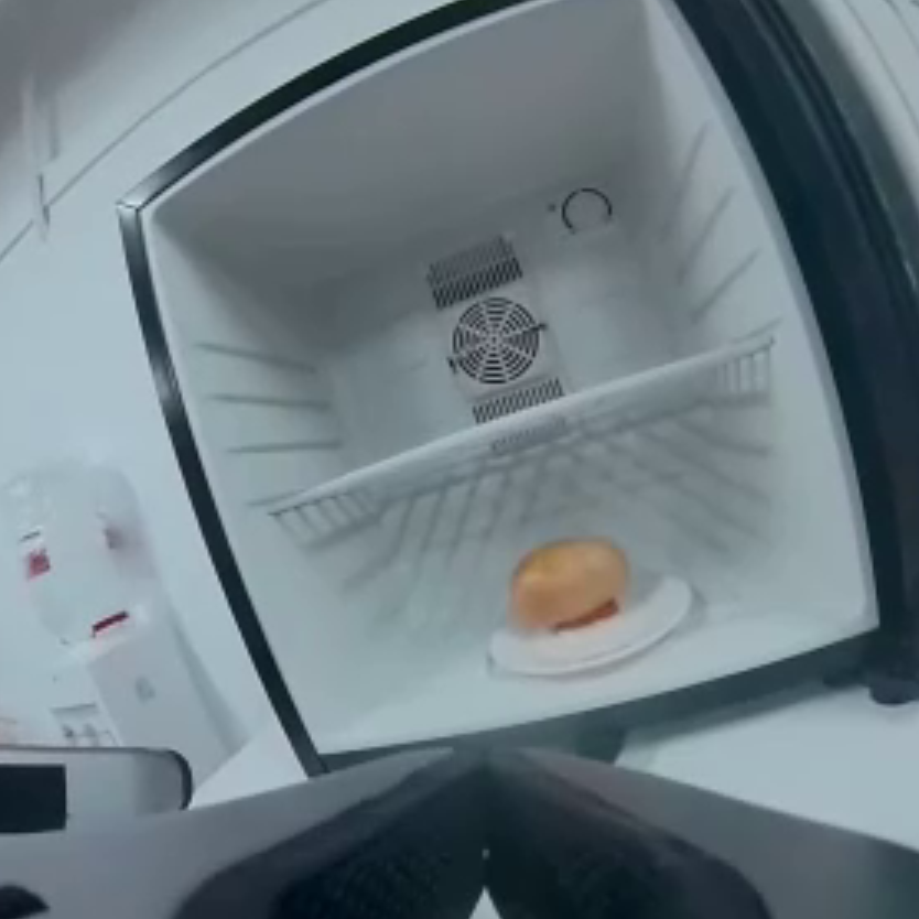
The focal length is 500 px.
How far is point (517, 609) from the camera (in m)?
0.374
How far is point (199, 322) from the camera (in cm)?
32.5
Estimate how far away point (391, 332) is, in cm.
48.4
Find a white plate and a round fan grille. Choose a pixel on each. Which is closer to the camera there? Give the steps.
White plate: at (656, 626), depth: about 32.8 cm
Round fan grille: at (494, 345), depth: about 45.9 cm
Compare the depths: 32.8 < 45.9
Answer: white plate
